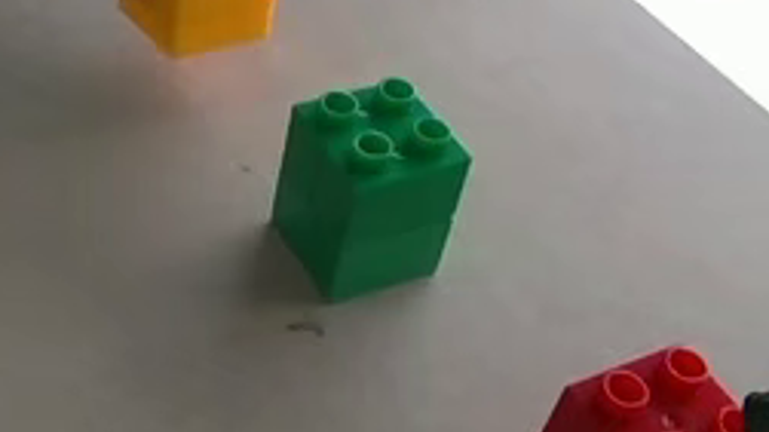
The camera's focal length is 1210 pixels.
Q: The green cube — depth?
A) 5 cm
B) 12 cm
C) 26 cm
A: C
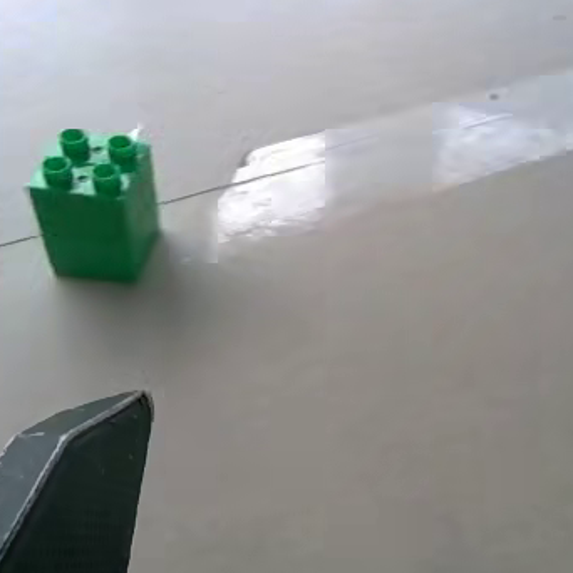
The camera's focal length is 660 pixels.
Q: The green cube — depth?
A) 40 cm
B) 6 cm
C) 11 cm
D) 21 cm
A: D
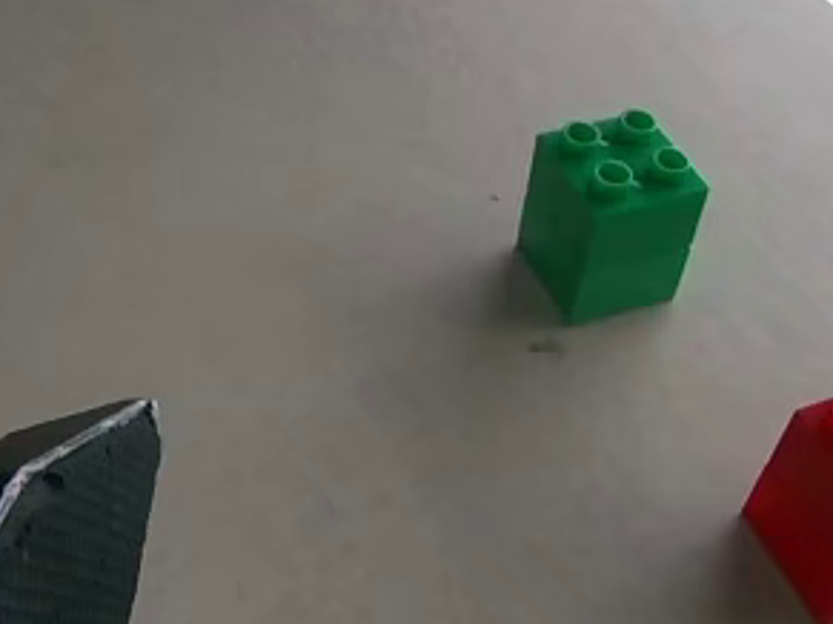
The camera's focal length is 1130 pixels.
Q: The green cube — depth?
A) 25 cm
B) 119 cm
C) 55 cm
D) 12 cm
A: A
